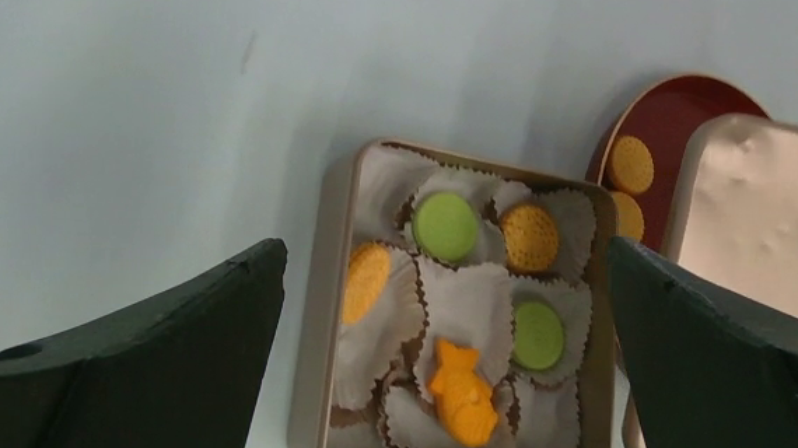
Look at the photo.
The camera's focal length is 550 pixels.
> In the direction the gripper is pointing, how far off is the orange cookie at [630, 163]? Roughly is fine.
21 centimetres.
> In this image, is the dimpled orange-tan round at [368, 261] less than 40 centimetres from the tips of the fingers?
Yes.
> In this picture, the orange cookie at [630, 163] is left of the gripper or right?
Right.
